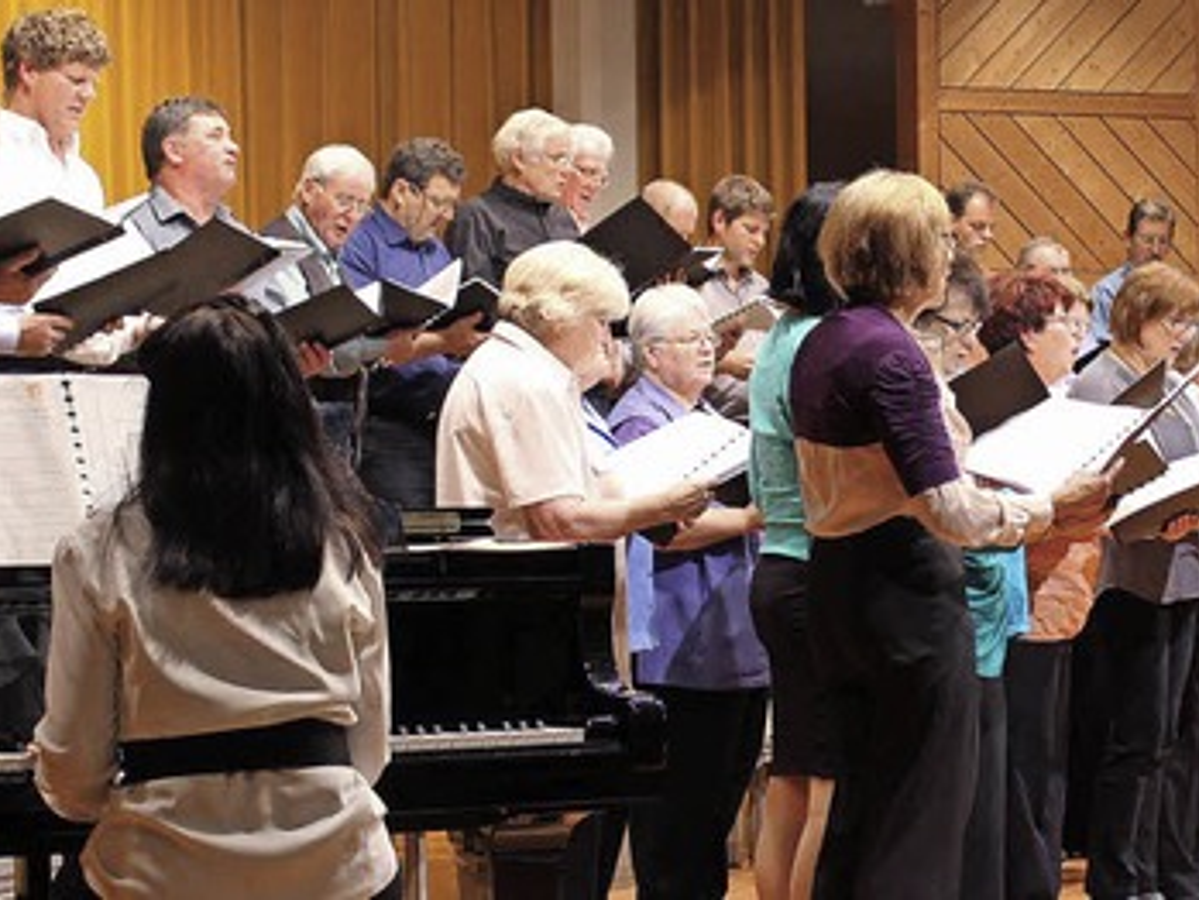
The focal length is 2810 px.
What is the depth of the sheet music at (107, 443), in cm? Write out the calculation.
Edges: (89, 375), (105, 507)
Physical size: about 17.5 cm
Size in the image = sqrt((105 - 89)^2 + (507 - 375)^2) = 133 px
Depth = focal length * physical size / size in the image = 2810 * 17.5 / 133 = 369.7 cm
